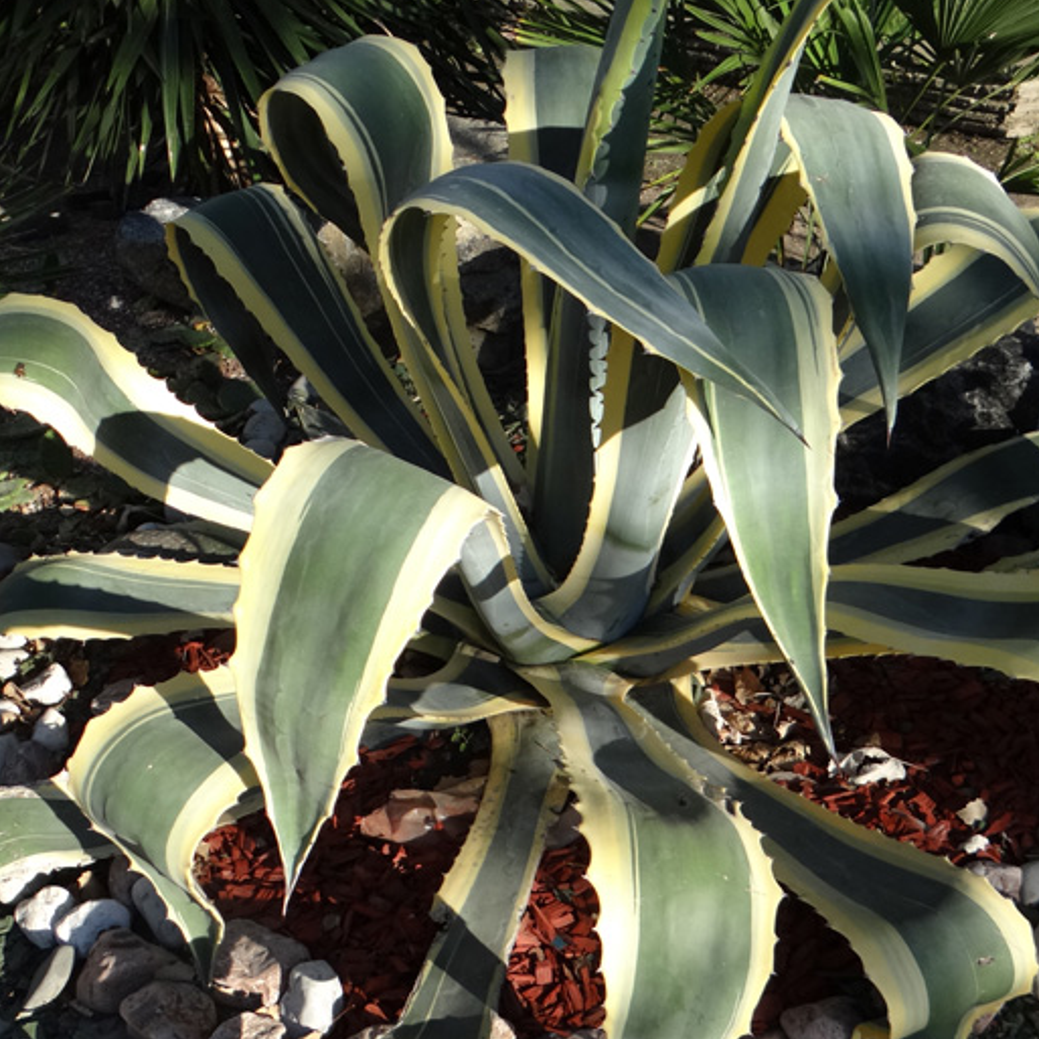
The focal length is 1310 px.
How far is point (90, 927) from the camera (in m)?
1.694
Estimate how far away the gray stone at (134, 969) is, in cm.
162.8
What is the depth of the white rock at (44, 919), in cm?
170.4
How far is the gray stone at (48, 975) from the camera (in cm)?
163.2
